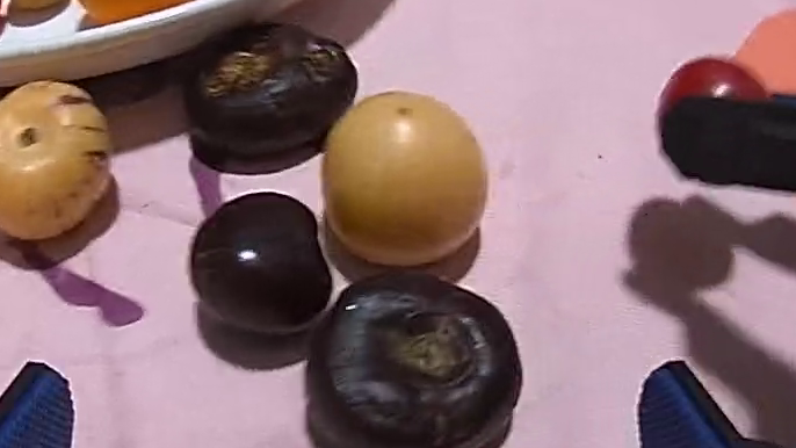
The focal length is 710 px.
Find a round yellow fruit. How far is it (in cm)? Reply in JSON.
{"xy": [403, 178], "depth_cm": 15.5}
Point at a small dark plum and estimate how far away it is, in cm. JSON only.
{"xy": [261, 261], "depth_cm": 14.7}
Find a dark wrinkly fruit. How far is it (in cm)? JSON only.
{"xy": [414, 371], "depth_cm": 13.1}
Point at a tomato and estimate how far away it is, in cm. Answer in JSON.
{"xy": [710, 81], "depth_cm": 14.2}
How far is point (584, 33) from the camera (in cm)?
23.6
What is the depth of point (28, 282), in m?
0.168
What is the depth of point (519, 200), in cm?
18.6
